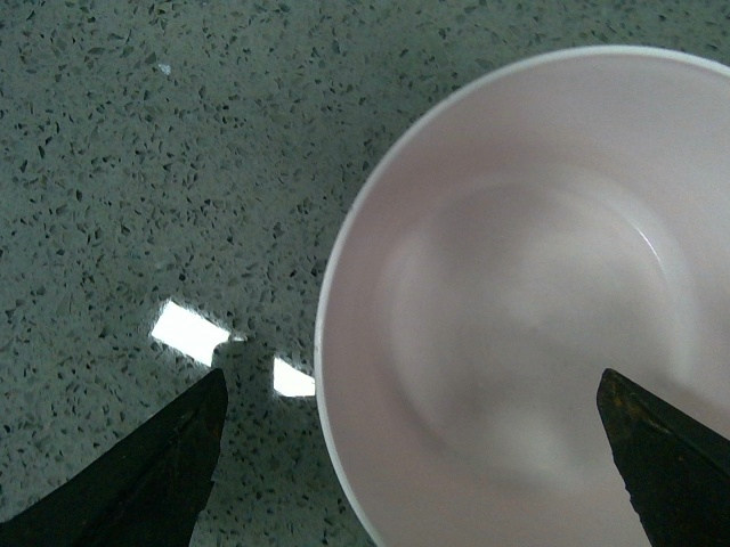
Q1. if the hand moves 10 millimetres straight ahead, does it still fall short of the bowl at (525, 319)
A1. Yes.

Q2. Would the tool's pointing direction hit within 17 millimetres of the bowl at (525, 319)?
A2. No.

